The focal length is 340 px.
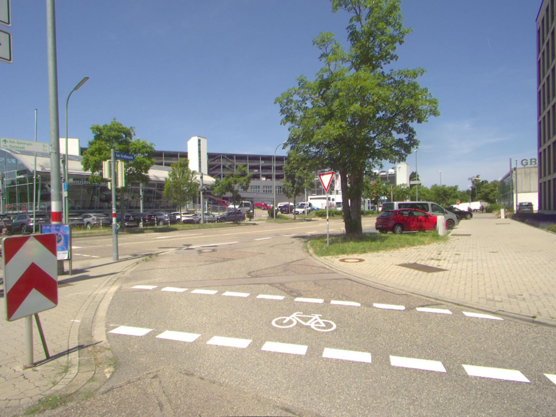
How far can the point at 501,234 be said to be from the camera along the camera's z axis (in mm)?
18222

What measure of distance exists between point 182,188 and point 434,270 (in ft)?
95.7

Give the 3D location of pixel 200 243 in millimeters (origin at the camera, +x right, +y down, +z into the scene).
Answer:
(-3852, 1678, 16643)

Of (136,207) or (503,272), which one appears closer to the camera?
(503,272)

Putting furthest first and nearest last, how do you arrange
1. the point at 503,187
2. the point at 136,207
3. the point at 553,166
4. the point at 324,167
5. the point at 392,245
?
the point at 503,187 > the point at 136,207 > the point at 553,166 > the point at 324,167 > the point at 392,245

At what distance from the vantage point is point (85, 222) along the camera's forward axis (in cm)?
2831

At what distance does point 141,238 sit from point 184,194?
1611 cm

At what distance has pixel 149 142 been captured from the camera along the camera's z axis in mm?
24489

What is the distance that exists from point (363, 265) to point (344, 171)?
20.9 feet

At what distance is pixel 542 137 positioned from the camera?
1615 inches

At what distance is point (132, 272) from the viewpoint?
8.81 meters

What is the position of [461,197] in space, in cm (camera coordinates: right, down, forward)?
(3688, -214, 7149)

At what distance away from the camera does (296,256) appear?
39.4 ft

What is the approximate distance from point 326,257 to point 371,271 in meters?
2.71

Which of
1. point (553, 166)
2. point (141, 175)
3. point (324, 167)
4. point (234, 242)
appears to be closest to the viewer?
point (324, 167)

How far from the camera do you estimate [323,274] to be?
867cm

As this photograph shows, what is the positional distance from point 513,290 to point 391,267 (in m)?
3.02

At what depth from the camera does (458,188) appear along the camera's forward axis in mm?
71474

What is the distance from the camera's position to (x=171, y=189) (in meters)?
35.0

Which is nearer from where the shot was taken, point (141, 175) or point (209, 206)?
point (141, 175)

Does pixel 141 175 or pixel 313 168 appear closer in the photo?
pixel 313 168

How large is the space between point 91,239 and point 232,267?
13876 mm

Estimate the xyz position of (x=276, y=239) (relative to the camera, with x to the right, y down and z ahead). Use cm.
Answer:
(-8, 166, 1891)
